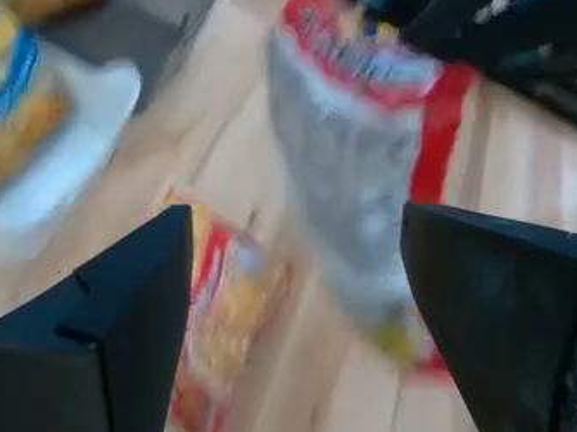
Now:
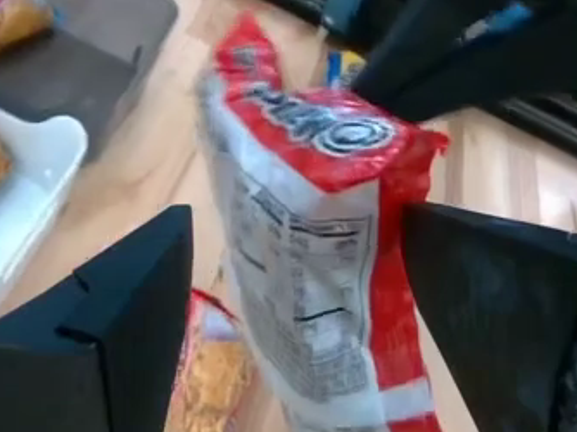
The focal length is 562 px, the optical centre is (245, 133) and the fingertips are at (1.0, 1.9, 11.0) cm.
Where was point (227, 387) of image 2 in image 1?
[253, 311]
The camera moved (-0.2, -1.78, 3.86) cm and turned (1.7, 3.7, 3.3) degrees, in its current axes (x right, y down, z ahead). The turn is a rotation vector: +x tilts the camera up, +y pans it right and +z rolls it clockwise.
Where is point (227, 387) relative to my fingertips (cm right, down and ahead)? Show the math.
Match in image 1: (253, 311)
Lens distortion: small
Corrected for the turn = (253, 311) rotated by (-1.7, -3.7, -3.3) degrees = (227, 330)
Parallax in y = 330 - 387 = -57 px
Pixels from centre = 330 - 133 = 197 px
Depth = (focal length × move down - pixels from centre × move ahead) / parallax = (562 × (-1.78) - 197 × 3.86) / (-57) = (-1000.36 - 760.42) / (-57) = -1760.78 / (-57) = 30.9 cm
Right of the camera = (x - centre x) × depth / focal length = (227 - 245) × 30.9 / 562 = -1.0 cm
Down from the camera = (y - centre y) × depth / focal length = (387 - 133) × 30.9 / 562 = 14.0 cm
From the fingertips = (right, down, depth) - fingertips = (-1.0, 14.0, 30.9) - (1.0, 1.9, 11.0) = (-2.0, 12.1, 19.9) cm
Between the fingers? no
